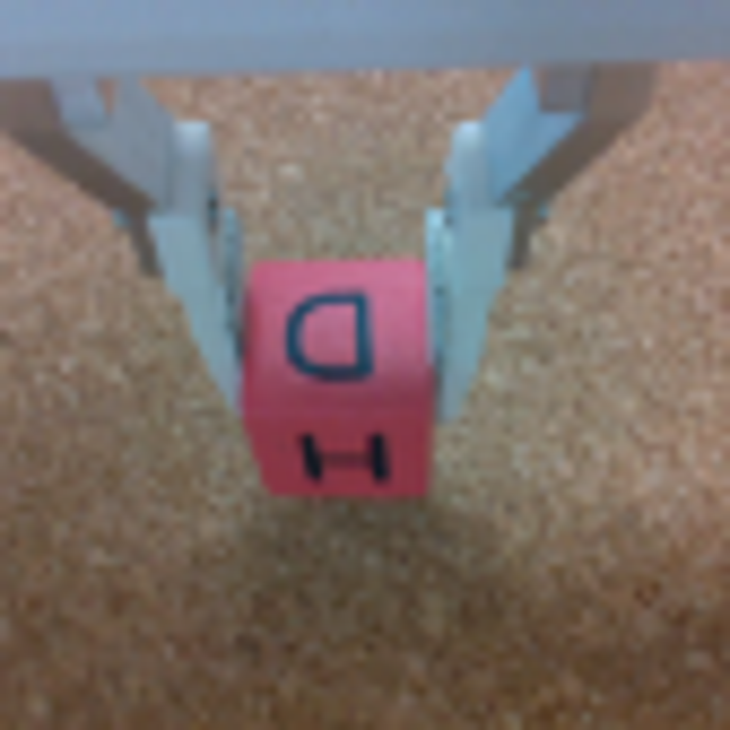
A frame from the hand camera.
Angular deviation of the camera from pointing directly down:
34 deg
